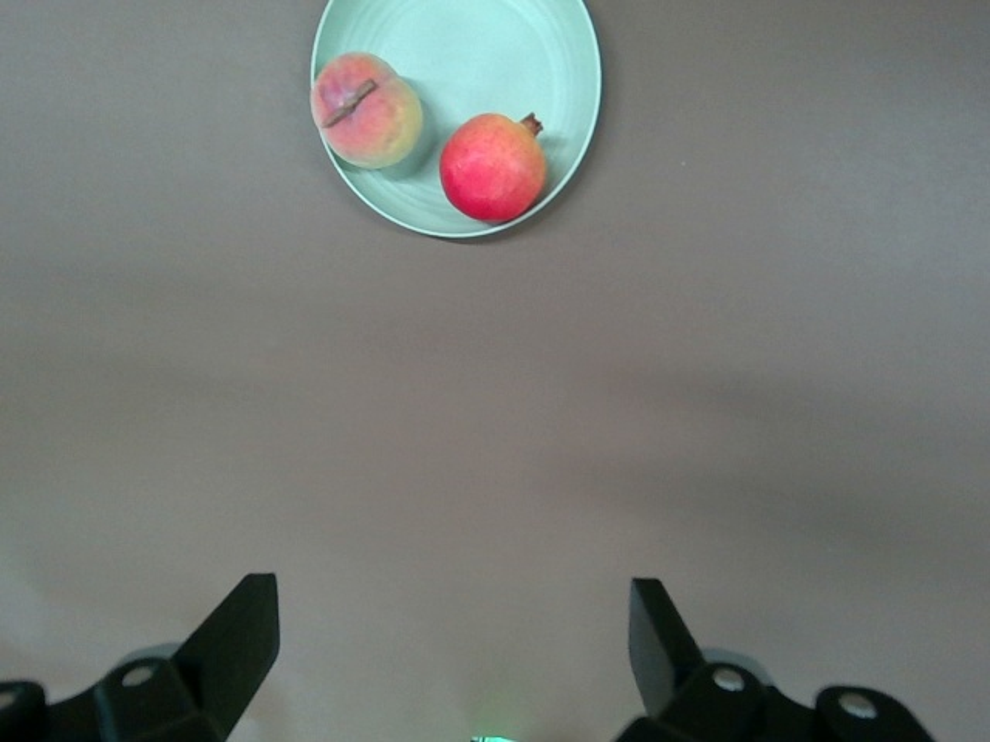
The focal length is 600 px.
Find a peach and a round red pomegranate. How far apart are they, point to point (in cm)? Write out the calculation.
Peach: pixel (365, 108), depth ≈ 43.5 cm
Round red pomegranate: pixel (492, 163), depth ≈ 43.7 cm
Gap across the image ≈ 10.1 cm
Depth gap = 43.7 - 43.5 = 0.2 cm
Total distance = √(gap across the image² + depth gap²) = √(10.1² + 0.2²) = 10.1 cm
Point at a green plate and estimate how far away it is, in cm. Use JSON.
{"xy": [514, 57], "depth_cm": 47.2}
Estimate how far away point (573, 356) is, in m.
0.526
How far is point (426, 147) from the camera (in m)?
0.493
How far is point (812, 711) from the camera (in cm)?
10.1
